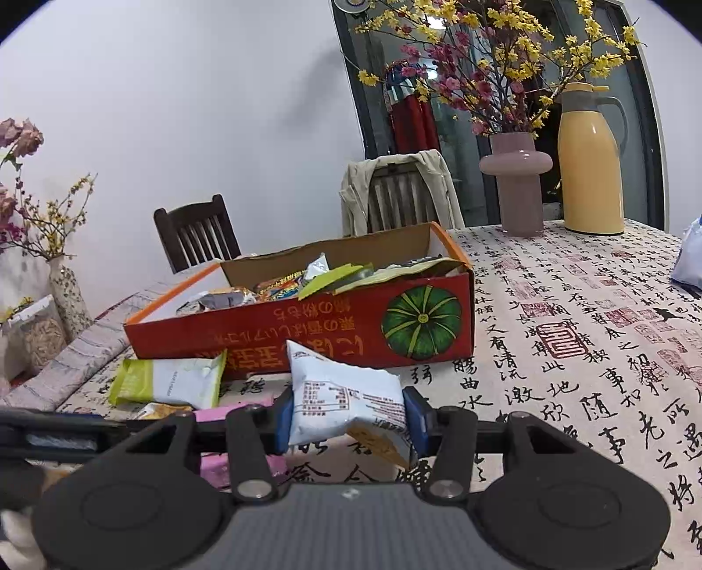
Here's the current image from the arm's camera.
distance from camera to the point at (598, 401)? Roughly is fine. Approx. 162 millimeters.
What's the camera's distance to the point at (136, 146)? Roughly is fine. Approx. 822 millimeters.
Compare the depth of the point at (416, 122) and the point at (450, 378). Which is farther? The point at (416, 122).
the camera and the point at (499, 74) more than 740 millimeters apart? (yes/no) No.
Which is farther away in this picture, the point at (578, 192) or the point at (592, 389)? The point at (578, 192).
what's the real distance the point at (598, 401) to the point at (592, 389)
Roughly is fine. Approx. 13 millimeters.
